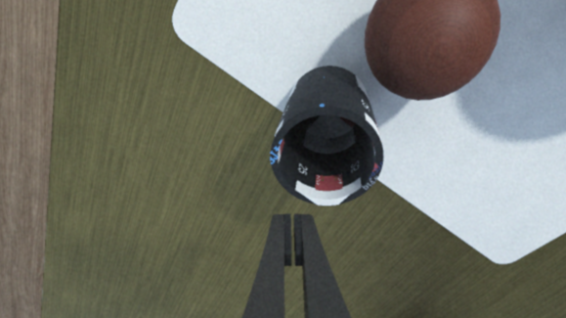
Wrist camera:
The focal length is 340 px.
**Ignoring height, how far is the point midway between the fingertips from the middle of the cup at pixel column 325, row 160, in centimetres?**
1.1 centimeters.

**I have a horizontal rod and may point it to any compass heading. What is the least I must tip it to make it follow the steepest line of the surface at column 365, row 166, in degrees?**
89 degrees.

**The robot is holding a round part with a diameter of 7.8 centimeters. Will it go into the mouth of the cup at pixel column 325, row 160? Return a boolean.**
False

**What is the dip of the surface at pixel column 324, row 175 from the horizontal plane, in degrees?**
89 degrees.

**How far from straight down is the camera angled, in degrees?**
31 degrees.

